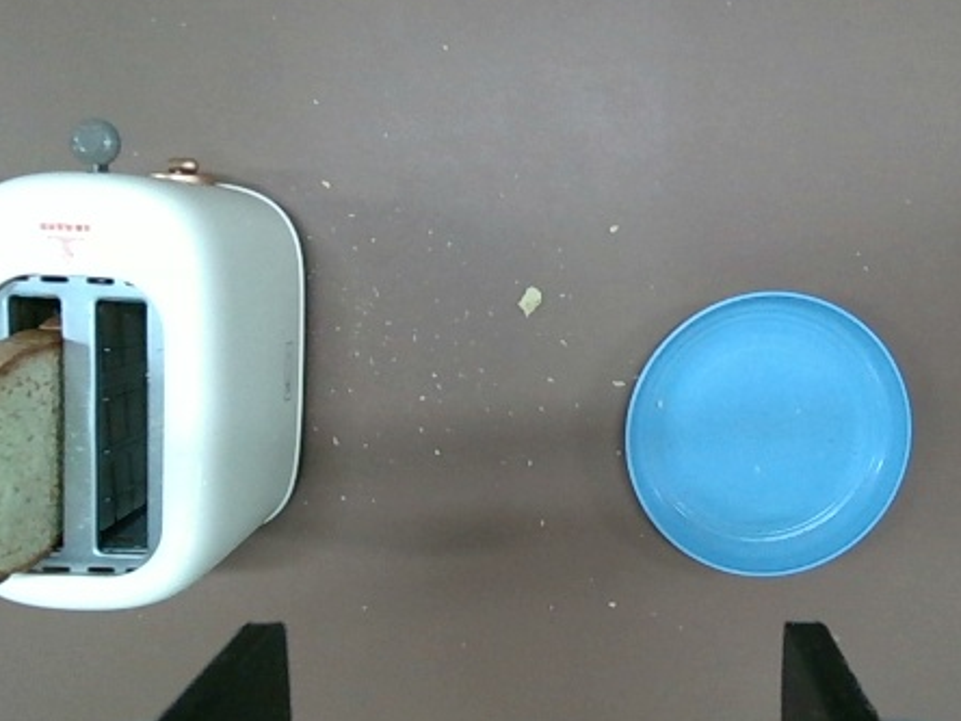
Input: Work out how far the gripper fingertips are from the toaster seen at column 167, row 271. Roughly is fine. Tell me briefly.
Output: 33 centimeters in a straight line.
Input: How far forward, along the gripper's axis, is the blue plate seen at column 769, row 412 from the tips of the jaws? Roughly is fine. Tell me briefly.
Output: About 42 centimeters along the axis.
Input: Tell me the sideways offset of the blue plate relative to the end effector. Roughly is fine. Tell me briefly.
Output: It's 13 centimeters to the right.
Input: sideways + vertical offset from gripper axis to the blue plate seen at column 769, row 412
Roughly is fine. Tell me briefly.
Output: Shift 13 centimeters to the right and 4 centimeters down.
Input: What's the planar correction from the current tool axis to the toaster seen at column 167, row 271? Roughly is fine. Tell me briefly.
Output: Shift 20 centimeters to the left and 7 centimeters up.
